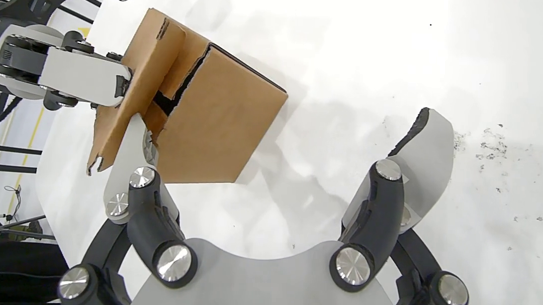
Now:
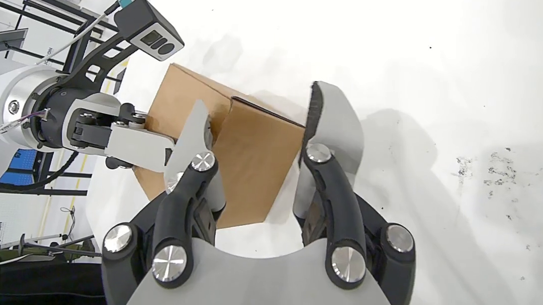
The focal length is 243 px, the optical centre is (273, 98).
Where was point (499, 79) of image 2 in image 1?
[495, 59]
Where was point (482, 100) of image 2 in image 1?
[478, 78]
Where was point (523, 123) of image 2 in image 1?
[515, 101]
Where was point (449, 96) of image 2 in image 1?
[446, 73]
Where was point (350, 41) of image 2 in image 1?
[348, 14]
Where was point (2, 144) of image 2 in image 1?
out of view
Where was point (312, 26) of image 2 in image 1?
out of view
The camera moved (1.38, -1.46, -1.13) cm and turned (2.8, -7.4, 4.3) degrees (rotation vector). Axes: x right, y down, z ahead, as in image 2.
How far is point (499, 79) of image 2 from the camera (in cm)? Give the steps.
Match in image 1: (495, 59)
Lens distortion: too large to triangulate
Estimated depth ≈ 11.1 cm
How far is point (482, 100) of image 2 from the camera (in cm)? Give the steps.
Match in image 1: (478, 78)
Lens distortion: too large to triangulate
Estimated depth ≈ 11.4 cm
